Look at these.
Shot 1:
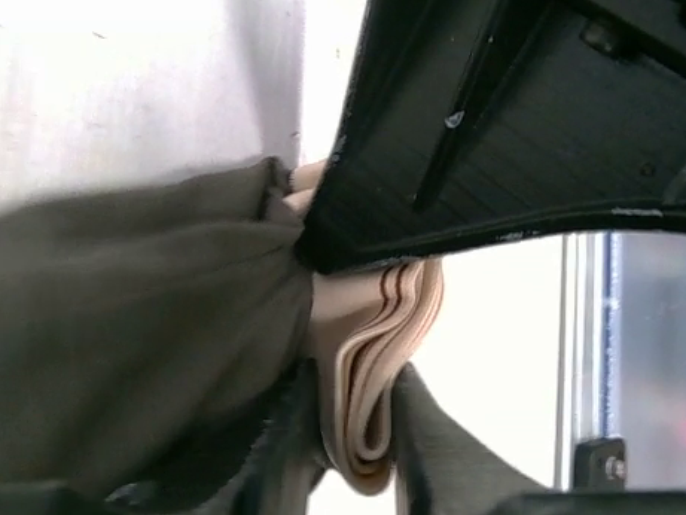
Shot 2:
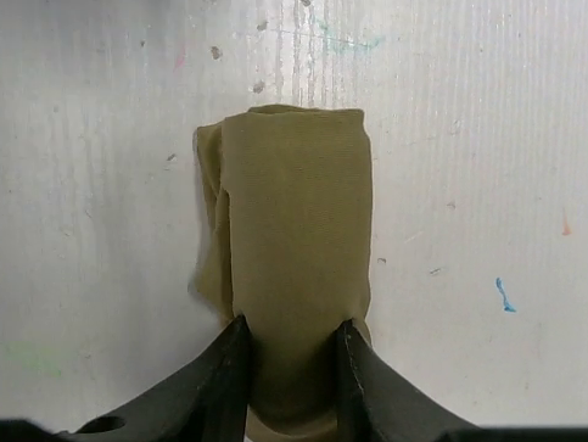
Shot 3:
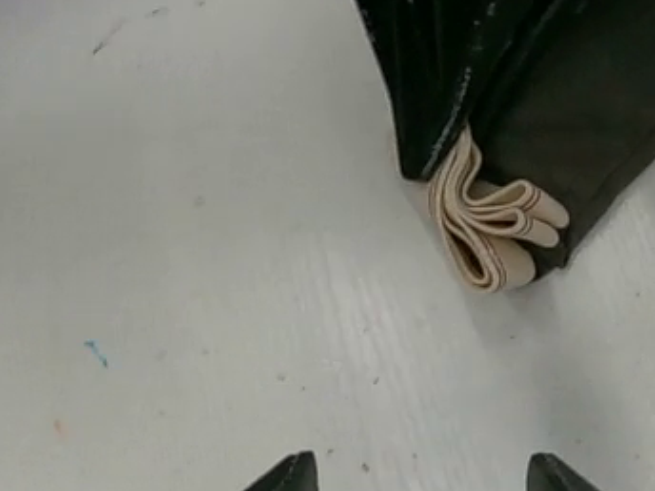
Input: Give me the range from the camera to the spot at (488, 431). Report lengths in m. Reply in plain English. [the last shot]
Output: 0.265 meters from the camera.
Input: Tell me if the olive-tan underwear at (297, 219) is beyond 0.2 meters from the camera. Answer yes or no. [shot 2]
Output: no
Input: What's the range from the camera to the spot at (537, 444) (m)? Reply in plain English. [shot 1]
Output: Depth: 0.274 meters.
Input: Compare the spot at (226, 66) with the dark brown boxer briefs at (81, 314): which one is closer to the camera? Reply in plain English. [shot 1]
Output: The closer one is the dark brown boxer briefs at (81, 314).
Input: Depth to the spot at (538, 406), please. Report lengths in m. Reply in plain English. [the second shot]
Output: I'd estimate 0.184 meters.
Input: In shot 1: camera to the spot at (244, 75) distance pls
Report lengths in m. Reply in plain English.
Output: Looks like 0.146 meters.
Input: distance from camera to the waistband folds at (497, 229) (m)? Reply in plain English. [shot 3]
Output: I'd say 0.246 meters.
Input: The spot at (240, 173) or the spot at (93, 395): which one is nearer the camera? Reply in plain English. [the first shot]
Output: The spot at (93, 395) is closest.
